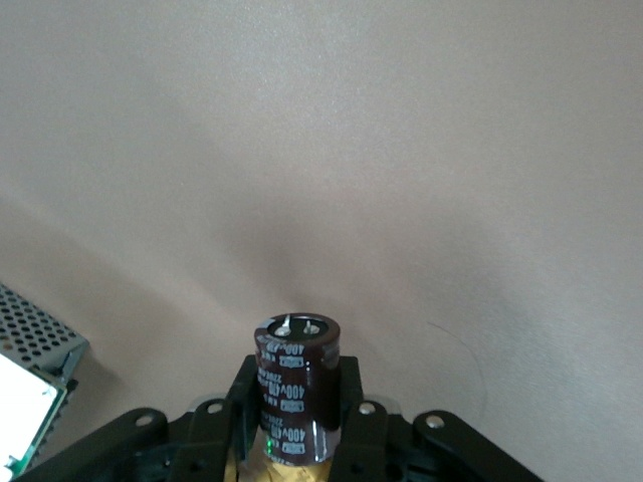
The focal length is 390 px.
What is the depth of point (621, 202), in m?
0.182
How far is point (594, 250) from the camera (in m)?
0.186
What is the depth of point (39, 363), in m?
0.189
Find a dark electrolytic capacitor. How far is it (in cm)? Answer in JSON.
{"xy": [297, 343], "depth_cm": 12.5}
